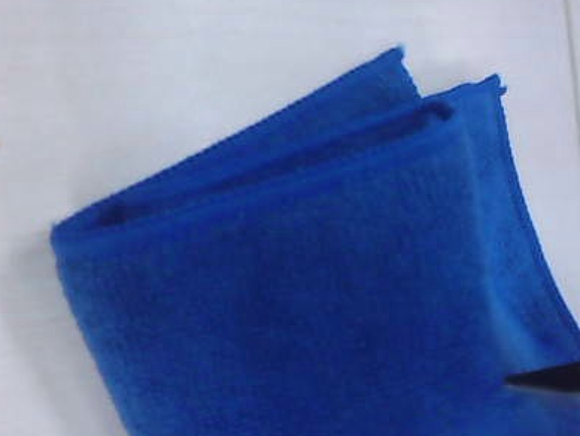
Question: Tell me how far into the scene point (260, 229) sits, measured from the camera. Answer in centimeters.
Answer: Roughly 18.6 cm.

Question: Camera distance of point (18, 381) in centimeters?
Answer: 16.7 cm, roughly.

Question: Point (282, 209) is how far from the camera in centimeters?
Answer: The depth is 18.9 cm.

Question: What's the range from the camera to point (556, 126) in centimeters?
Answer: Roughly 27.3 cm.

Question: Distance of point (363, 8) from the lens in centimeters?
Answer: I'd estimate 22.3 cm.

Question: I'd like the distance from the camera to point (78, 380). Answer in centimeters.
Answer: Its depth is about 17.4 cm.

Question: Is point (161, 393) less than 7.4 cm away from where the picture was taken?
Answer: no

